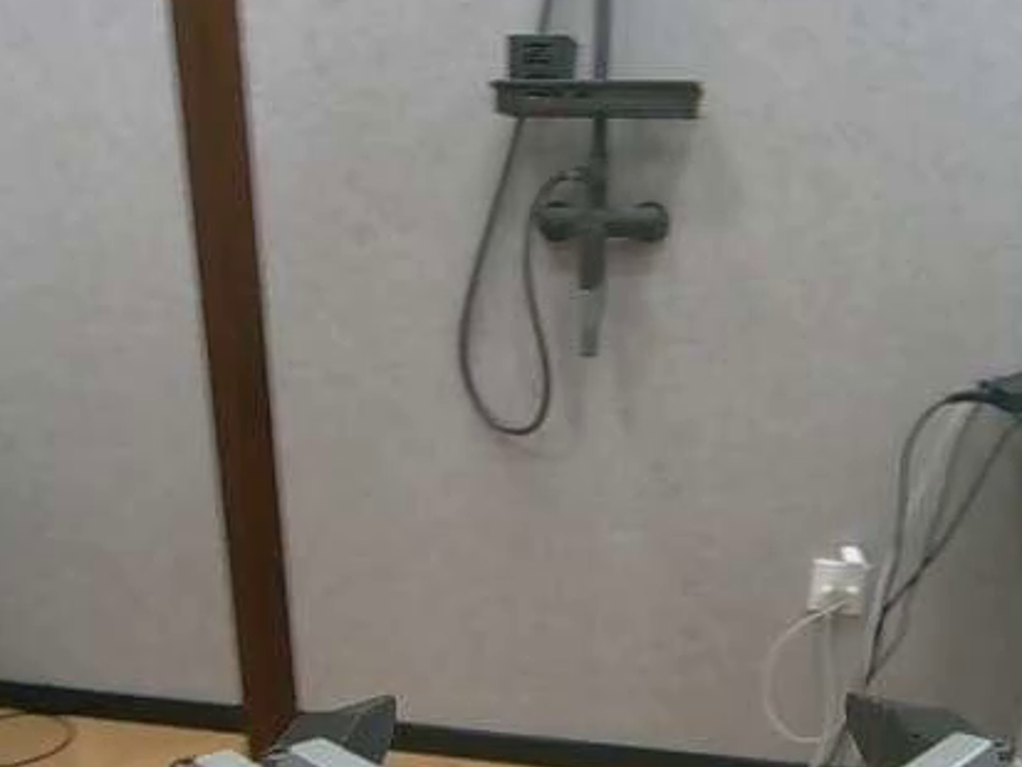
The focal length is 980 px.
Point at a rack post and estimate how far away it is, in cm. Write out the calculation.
Pixel: (223, 308)
Opposite edges: (203, 320), (262, 314)
Apparent span = sqrt((262 - 203)^2 + (320 - 314)^2) = 59 px
Real span ≈ 4.3 cm
Depth = focal length * real span / apparent span = 980 * 4.3 / 59 = 71.4 cm
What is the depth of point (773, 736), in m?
1.644
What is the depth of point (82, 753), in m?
1.755
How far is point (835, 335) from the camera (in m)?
1.435
